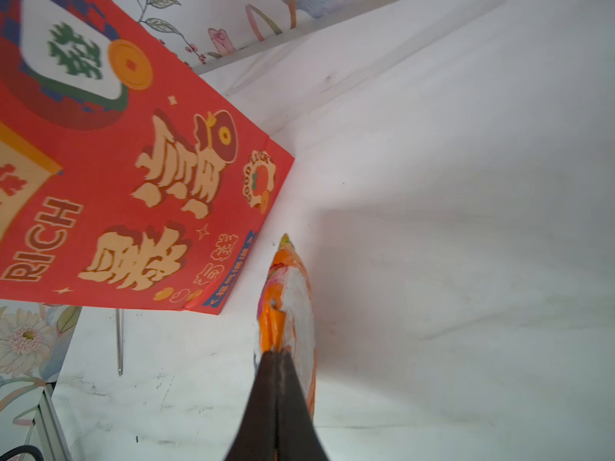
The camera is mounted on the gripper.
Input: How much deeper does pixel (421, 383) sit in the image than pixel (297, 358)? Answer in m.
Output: 0.098 m
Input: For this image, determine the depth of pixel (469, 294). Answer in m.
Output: 0.205 m
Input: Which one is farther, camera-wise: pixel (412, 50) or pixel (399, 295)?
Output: Pixel (412, 50)
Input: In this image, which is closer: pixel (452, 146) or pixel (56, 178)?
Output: Pixel (56, 178)
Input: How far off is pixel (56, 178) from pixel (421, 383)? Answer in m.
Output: 0.265 m
